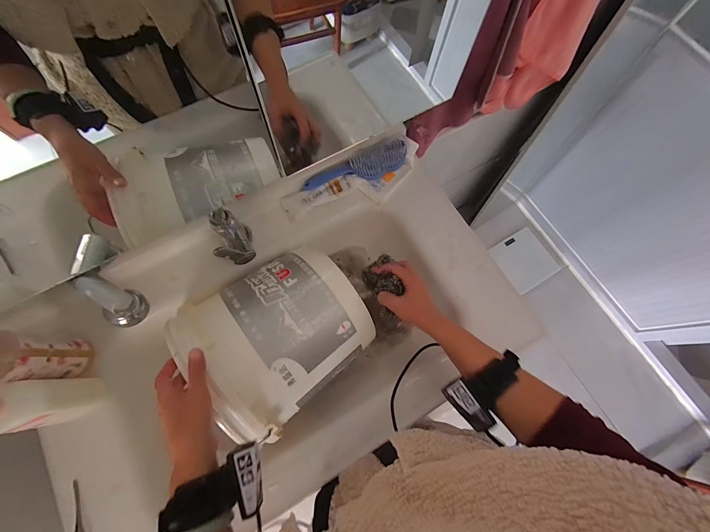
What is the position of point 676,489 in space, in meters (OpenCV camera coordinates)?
(0.200, 0.139, 0.192)

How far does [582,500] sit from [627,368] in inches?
66.09

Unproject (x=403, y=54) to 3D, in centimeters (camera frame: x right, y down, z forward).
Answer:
(29.9, -130.6, 190.3)

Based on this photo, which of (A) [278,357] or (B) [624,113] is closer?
(A) [278,357]

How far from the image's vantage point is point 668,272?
1272mm

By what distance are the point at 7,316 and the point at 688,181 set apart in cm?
177.6

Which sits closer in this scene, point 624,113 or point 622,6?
point 622,6

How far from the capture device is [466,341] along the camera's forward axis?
0.444m

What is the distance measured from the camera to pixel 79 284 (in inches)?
14.33

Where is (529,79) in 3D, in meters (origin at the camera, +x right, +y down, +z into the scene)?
(0.361, -0.385, 0.637)

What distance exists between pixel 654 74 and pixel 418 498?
4.456 ft

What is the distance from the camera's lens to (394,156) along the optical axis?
604mm

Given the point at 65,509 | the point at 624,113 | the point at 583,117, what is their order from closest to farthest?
1. the point at 65,509
2. the point at 624,113
3. the point at 583,117

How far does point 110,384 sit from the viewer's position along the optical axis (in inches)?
18.84

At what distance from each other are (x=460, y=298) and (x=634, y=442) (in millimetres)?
1518

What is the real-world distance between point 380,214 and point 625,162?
1164 mm

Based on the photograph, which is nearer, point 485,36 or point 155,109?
point 485,36

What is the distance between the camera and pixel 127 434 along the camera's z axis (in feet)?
1.573

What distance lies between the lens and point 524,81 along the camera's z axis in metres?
0.644

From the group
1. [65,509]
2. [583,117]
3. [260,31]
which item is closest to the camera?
[65,509]

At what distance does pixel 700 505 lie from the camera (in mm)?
181

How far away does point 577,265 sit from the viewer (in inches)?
59.75

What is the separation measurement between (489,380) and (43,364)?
0.612 m
